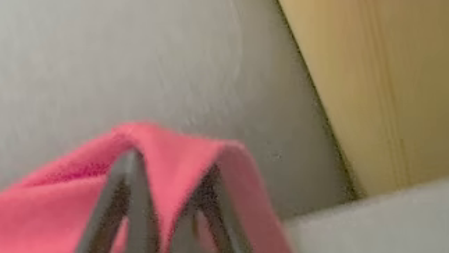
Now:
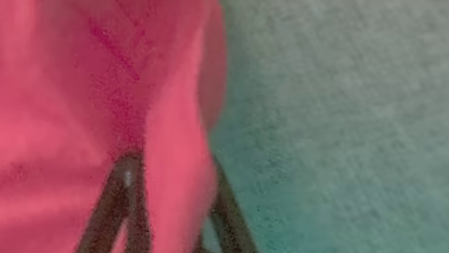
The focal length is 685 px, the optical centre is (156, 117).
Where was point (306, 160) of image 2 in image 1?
out of view
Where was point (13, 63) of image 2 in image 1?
out of view
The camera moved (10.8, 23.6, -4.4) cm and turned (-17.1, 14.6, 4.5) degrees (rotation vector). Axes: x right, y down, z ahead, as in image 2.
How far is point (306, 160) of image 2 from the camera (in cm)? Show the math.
Match in image 1: out of view, so can't triangulate
Estimated depth ≈ 12.8 cm
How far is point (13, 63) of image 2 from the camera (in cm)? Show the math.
Match in image 1: out of view, so can't triangulate
Estimated depth ≈ 12.7 cm
